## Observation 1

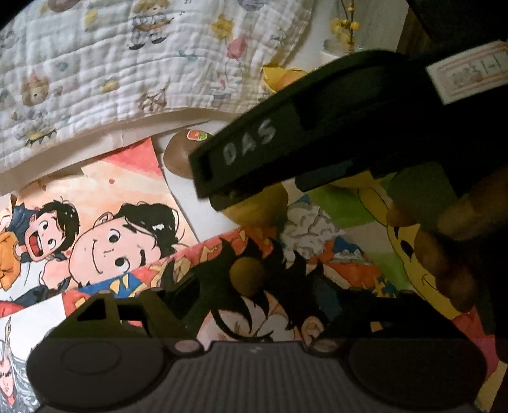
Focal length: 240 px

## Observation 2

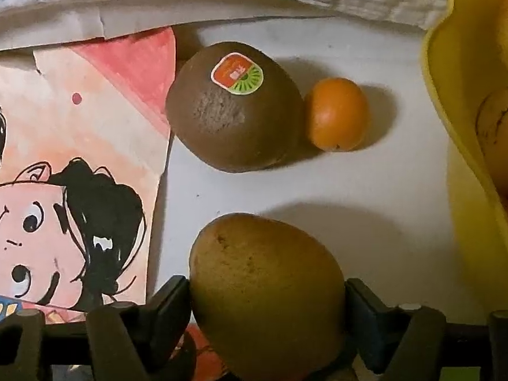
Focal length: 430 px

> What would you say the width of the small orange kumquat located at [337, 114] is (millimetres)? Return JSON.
{"result_mm": 29}
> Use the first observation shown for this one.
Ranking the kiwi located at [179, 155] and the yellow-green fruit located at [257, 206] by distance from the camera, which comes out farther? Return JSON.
{"result": "kiwi"}
